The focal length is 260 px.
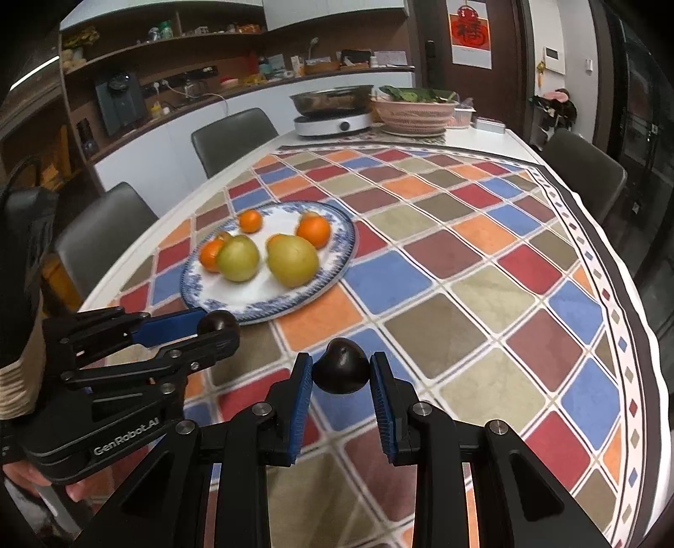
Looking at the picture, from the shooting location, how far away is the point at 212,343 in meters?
0.135

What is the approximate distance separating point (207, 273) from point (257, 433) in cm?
26.5

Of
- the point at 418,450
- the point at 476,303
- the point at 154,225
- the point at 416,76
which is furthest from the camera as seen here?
the point at 416,76

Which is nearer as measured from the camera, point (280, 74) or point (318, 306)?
point (318, 306)

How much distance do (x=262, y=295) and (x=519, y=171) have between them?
556mm

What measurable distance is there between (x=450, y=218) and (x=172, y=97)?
66.68 inches

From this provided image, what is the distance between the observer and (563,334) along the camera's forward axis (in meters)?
0.173

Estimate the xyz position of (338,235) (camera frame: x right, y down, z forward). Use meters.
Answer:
(-0.003, -0.063, 0.290)

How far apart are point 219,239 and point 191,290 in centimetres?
6.9

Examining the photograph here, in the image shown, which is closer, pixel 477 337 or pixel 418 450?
pixel 418 450

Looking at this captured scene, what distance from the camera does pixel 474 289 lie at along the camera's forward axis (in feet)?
0.736

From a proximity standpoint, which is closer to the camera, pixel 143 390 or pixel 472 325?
pixel 143 390

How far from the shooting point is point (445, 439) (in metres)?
0.060

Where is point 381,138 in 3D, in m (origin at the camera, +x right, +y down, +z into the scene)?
(0.109, -0.408, 0.609)

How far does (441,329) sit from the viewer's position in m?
0.202

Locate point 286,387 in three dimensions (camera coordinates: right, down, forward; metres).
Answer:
(-0.020, 0.036, 0.091)

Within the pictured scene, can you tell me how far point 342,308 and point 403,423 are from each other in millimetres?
162

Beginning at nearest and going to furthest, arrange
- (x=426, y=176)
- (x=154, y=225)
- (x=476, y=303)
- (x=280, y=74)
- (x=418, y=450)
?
(x=418, y=450), (x=476, y=303), (x=426, y=176), (x=154, y=225), (x=280, y=74)

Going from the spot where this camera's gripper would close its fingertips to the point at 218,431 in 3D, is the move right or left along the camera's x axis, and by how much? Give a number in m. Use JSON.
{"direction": "left", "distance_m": 0.040}

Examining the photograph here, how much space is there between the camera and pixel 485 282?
0.229m

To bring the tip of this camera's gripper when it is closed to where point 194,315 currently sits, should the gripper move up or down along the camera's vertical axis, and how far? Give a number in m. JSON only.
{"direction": "up", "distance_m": 0.019}

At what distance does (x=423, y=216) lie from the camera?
0.317m

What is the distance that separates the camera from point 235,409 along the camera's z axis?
0.175 m

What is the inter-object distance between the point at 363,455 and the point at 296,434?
0.098 meters

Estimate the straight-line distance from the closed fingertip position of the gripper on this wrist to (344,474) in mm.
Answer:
81

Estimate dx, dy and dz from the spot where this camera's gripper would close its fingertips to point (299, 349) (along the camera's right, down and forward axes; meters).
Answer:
(-0.035, 0.011, 0.078)

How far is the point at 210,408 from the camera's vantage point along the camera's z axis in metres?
0.176
